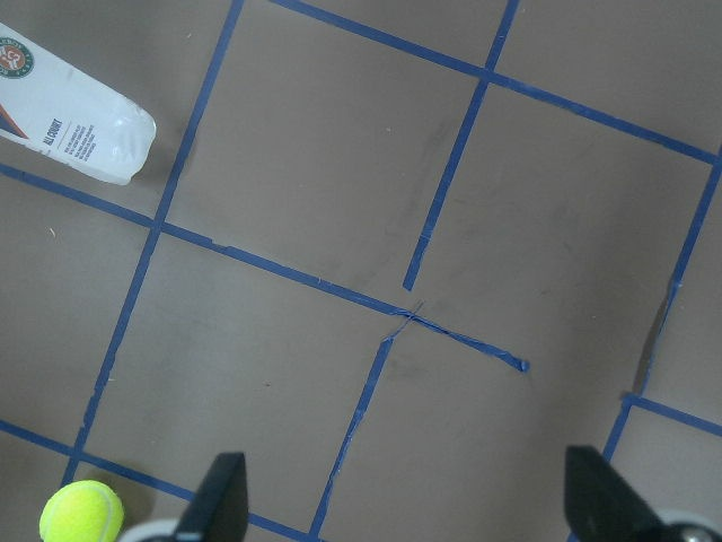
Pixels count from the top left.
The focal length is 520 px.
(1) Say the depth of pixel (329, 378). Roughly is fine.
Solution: Close to 20 in.
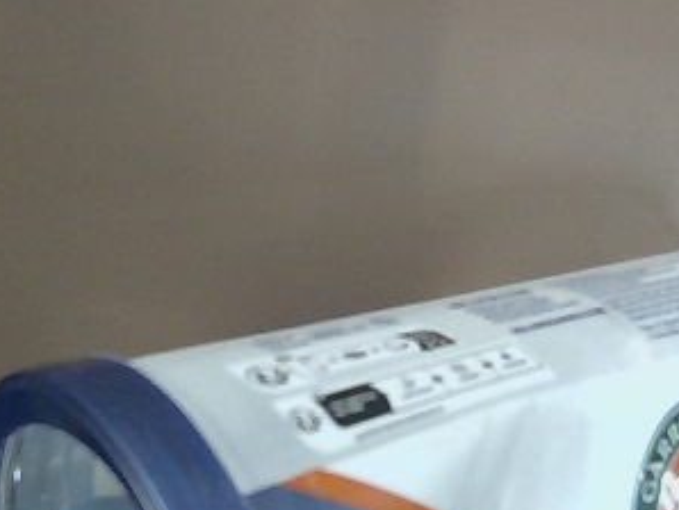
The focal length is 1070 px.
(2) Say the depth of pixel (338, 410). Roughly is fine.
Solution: Close to 6 in.
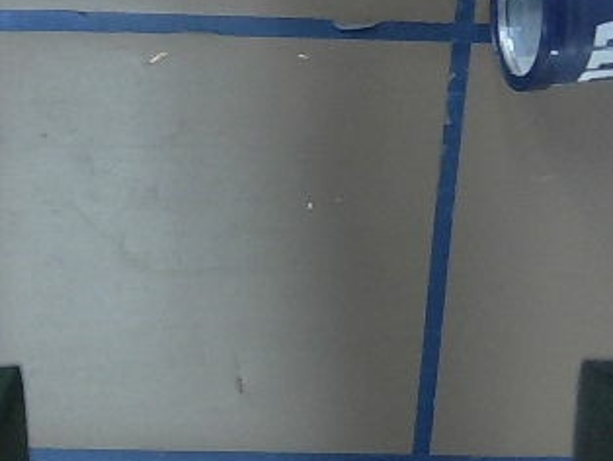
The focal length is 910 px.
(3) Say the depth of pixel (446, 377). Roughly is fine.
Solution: Close to 20 in.
